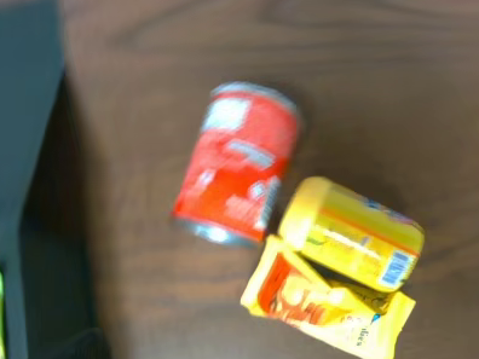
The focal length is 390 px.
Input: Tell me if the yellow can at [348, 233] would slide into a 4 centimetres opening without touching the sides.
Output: no
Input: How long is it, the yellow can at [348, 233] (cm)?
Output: 9.1
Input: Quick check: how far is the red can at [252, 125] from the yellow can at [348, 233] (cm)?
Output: 9.9
